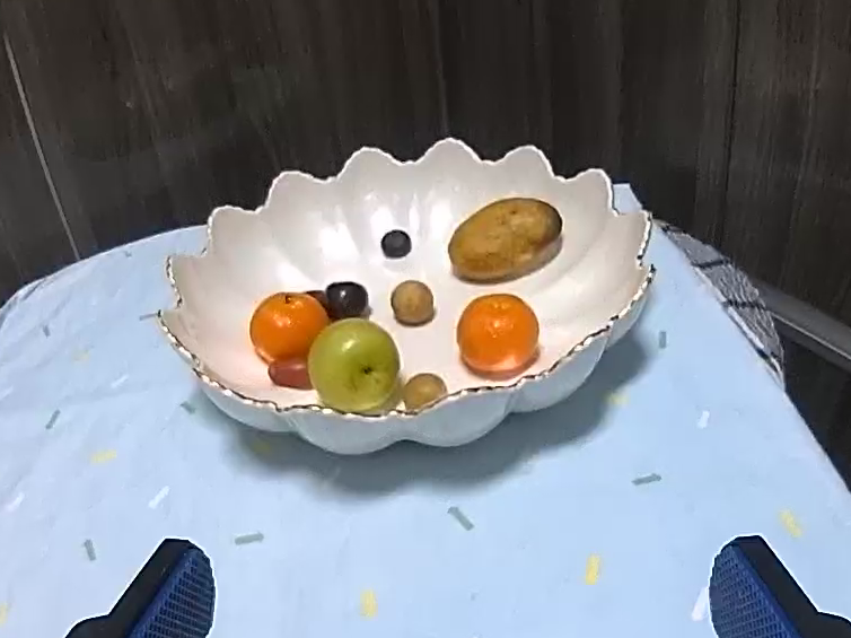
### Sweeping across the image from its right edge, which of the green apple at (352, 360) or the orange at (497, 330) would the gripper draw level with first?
the orange

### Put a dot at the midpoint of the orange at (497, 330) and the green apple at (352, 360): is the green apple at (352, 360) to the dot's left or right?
left

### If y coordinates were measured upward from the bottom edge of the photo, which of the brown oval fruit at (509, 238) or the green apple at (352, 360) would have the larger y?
the brown oval fruit

